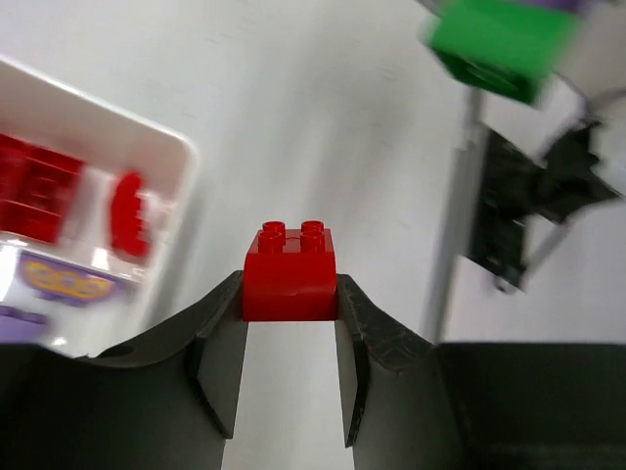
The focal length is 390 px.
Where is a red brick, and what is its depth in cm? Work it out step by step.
Position in the image: (290, 276)
Edge pixels: (244, 271), (336, 270)
Size in the image = √((336 − 244)² + (271 − 270)²) = 92 px
Physical size ≈ 3.2 cm
Distance from the camera = focal length × physical size ÷ size in the image = 390 × 3.2 ÷ 92 = 13.6 cm
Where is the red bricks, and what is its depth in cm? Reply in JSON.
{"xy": [37, 191], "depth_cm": 24.4}
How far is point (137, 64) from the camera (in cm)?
32.6
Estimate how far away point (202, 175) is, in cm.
33.8
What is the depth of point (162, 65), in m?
0.336
